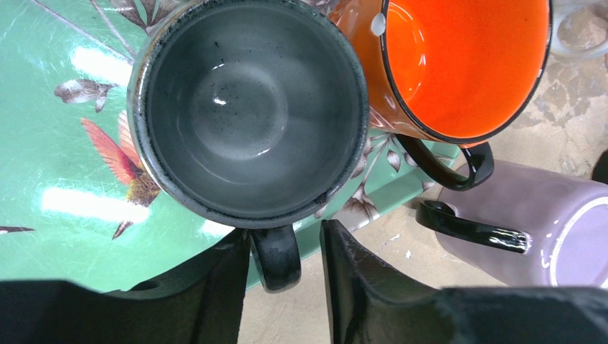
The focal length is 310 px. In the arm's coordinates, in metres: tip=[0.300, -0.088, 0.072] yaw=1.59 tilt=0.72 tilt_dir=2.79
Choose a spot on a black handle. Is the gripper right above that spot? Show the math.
Black handle: at (436, 215)
Going straight down, the gripper lands at: (292, 227)
Error right in the picture ≈ 0.105 m
Error up in the picture ≈ -0.010 m (measured parallel to the ground, though from here the point appears above the landing spot)
Picture right, in the arm's axes = (cos(yaw), sin(yaw)) = (cos(1.59), sin(1.59)) = (-0.019, 1.000)
Picture up, in the arm's axes = (-sin(yaw), cos(yaw)) = (-1.000, -0.019)
Move = error right · picture right + error up · picture up = 0.105 · (-0.019, 1.000) + (-0.010) · (-1.000, -0.019) = (0.008, 0.105) m
New position = tip + move = (0.300, -0.088) + (0.008, 0.105) = (0.308, 0.017) m
Length of the move = √(0.008² + 0.105²) = 0.105 m
Lined up (within 0.02 m)? 0.105 ≥ 0.02, so no
